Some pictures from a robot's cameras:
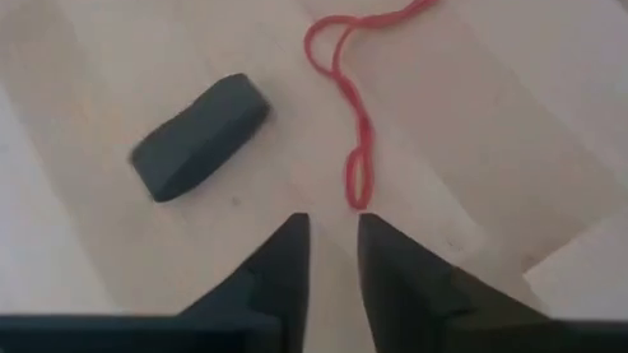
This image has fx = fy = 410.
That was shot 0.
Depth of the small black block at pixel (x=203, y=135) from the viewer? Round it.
approximately 16 centimeters
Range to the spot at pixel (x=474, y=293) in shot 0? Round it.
approximately 7 centimeters
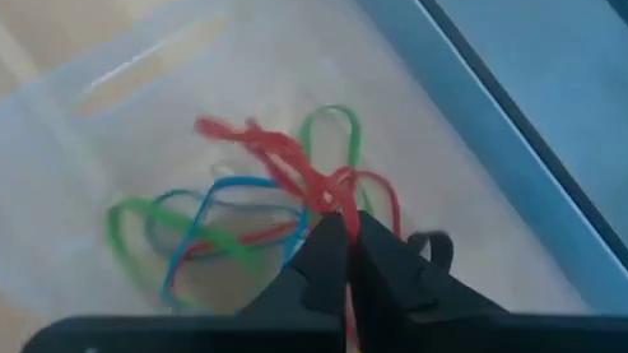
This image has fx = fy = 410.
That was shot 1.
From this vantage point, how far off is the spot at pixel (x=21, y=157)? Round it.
approximately 17 centimeters
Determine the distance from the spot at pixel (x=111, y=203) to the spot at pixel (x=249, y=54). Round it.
approximately 9 centimeters
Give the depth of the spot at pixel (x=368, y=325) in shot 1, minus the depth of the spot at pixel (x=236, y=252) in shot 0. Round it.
-10 centimeters
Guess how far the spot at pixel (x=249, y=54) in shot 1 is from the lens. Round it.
approximately 20 centimeters
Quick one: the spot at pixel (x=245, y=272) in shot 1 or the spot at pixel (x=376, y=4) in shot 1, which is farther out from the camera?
the spot at pixel (x=376, y=4) in shot 1
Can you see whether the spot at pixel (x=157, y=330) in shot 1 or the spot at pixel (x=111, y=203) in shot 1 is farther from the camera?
the spot at pixel (x=111, y=203) in shot 1
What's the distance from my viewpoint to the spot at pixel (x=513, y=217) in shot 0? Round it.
approximately 15 centimeters
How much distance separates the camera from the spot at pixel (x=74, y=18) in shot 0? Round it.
approximately 20 centimeters
